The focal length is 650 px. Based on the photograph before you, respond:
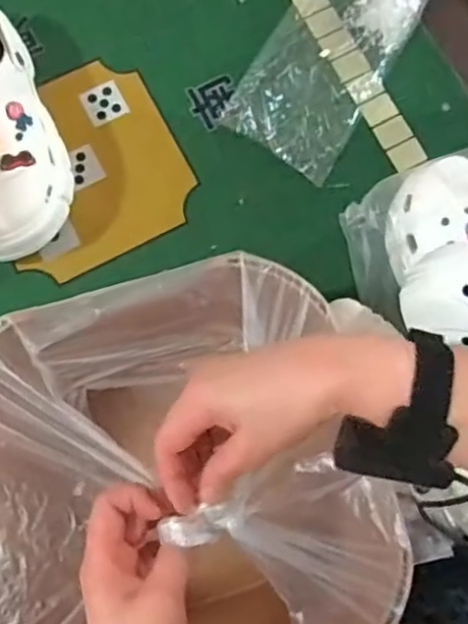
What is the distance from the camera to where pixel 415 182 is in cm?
66.9

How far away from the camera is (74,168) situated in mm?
719

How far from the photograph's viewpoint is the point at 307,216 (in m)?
0.730

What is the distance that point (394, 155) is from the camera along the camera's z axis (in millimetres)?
752

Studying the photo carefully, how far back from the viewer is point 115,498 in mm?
418

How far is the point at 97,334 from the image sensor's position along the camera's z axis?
0.472 m

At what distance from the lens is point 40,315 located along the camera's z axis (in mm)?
474

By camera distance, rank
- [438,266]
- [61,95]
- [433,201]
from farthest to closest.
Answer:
[61,95], [433,201], [438,266]

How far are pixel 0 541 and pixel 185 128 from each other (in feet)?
1.543

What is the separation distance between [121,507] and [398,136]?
1.755 ft

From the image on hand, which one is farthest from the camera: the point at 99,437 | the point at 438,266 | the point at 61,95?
the point at 61,95

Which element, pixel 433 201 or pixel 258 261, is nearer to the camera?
pixel 258 261

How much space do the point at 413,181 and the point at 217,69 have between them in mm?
263

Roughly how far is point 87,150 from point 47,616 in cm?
47.1

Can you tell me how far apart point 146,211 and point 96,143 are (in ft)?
0.318

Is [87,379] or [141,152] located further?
[141,152]

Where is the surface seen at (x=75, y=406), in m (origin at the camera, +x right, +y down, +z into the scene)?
(-0.114, 0.067, 0.476)

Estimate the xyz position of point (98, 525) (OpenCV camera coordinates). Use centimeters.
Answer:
(-8.2, 12.8, 40.7)

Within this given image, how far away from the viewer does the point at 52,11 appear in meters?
0.737

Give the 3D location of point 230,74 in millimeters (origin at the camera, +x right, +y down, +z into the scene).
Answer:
(-4, -278, 741)

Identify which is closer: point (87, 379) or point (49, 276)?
point (87, 379)

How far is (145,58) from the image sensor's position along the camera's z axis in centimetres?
73.9

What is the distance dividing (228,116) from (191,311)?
1.081 feet
